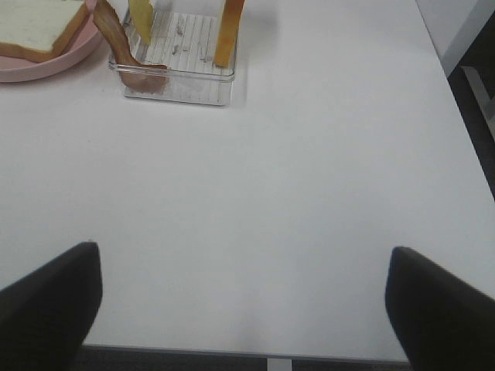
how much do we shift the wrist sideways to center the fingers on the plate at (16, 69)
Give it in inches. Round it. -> 9 inches left
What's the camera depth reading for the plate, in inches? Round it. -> 16 inches
